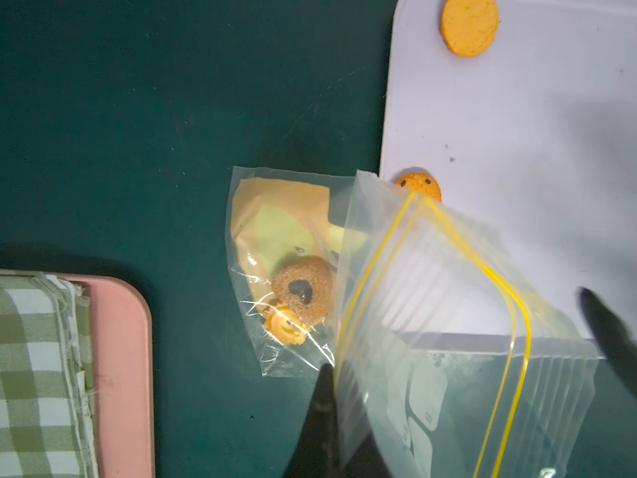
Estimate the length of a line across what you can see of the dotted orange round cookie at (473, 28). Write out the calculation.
Physical size ~ 4.1 cm
Edge pixels: (441, 28), (497, 28)
Apparent size = 497 - 441 = 56 px
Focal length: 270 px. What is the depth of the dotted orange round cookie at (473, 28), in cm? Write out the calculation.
Distance from the camera = focal length * physical size / apparent size = 270 * 4.1 / 56 = 19.8 cm
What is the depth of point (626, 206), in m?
0.22
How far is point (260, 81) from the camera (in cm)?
19.6
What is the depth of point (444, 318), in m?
0.23
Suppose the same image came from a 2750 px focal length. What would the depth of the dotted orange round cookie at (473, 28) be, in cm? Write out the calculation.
Distance from the camera = focal length * physical size / apparent size = 2750 * 4.1 / 56 = 201.3 cm
